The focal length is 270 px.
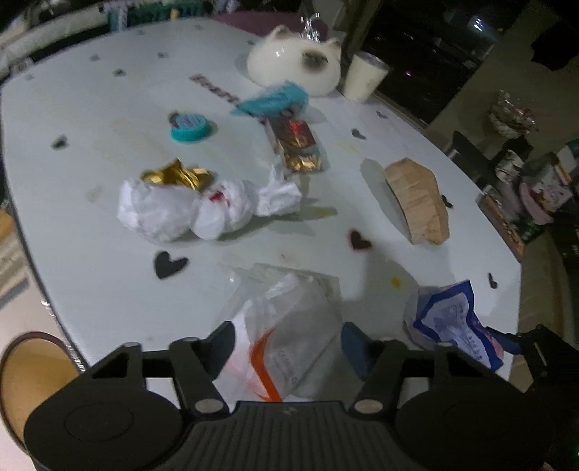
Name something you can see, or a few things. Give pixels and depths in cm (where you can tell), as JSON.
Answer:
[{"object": "brown paper bag", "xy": [416, 199], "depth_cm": 29.5}, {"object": "teal lid", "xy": [190, 129], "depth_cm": 27.7}, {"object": "snack wrapper", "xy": [297, 145], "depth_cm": 30.1}, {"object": "round wooden stool", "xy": [29, 373]}, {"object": "white table", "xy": [91, 109], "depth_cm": 27.1}, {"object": "teal wrapper", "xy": [275, 98], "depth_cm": 29.7}]

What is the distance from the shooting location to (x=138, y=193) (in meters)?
0.18

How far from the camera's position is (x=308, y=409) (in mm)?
59

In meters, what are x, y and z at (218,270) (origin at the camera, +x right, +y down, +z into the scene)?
(-0.061, 0.005, 0.224)

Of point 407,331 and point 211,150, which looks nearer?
point 407,331

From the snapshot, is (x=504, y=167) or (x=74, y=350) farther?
(x=504, y=167)

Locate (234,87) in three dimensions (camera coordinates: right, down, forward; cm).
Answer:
(-9.3, -30.0, 38.0)

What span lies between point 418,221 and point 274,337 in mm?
231

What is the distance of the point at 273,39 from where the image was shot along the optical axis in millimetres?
335

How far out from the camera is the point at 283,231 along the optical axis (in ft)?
0.87

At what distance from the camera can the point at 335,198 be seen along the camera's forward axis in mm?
311

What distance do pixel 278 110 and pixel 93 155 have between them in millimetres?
241

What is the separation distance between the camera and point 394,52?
1759mm

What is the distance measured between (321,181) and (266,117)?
0.12 metres

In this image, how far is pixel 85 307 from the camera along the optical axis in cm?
17.1

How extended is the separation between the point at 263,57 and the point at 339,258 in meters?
0.37

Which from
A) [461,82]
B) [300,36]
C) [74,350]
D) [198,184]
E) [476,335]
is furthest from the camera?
[461,82]

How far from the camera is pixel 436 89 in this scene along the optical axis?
70.60 inches
